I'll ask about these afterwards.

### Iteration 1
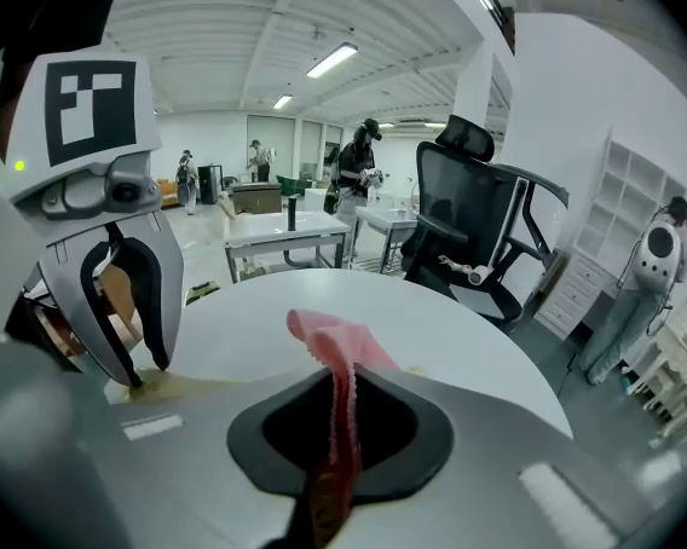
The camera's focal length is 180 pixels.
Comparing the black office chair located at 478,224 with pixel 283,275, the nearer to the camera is pixel 283,275.
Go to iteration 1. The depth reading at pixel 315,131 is 442 centimeters.

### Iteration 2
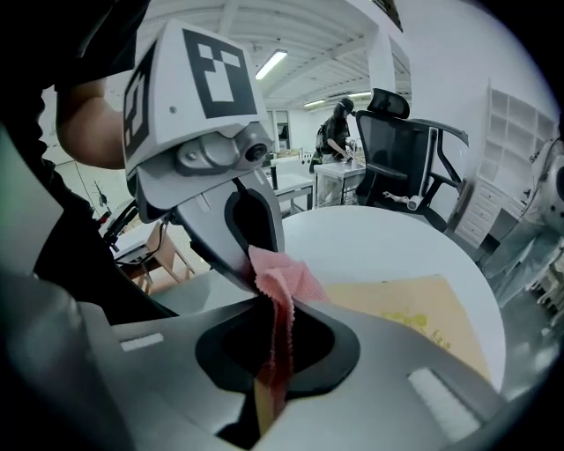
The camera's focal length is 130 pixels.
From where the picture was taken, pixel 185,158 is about 8 centimeters away.
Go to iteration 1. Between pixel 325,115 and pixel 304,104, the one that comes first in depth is pixel 304,104.
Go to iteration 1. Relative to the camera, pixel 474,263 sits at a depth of 101 centimeters.
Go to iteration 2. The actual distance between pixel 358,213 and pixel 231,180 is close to 30 centimeters.
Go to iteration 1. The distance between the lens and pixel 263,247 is 88 centimeters.
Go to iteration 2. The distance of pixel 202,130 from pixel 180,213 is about 6 centimeters.
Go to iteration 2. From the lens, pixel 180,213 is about 9 centimeters away.
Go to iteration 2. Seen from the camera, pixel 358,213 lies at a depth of 30 centimeters.
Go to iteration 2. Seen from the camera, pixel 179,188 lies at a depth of 8 centimeters.
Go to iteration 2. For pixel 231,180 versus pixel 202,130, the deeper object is pixel 231,180.
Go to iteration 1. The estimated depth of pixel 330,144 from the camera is 468 centimeters.
